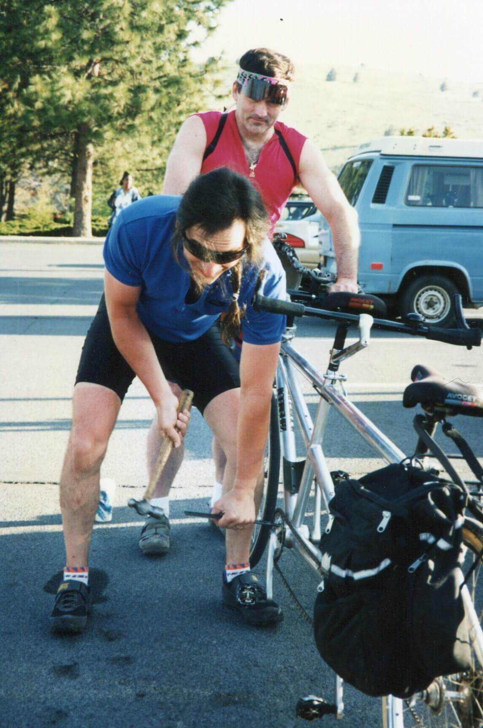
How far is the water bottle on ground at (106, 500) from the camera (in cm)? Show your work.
Edge pixels: (108, 478), (102, 523)
Actual size ≈ 22.5 cm
Apparent size = √((108 − 102)² + (523 − 478)²) = 45 px
Focal length ≈ 840 px
Depth = focal length × actual size ÷ apparent size = 840 × 22.5 ÷ 45 = 420.0 cm
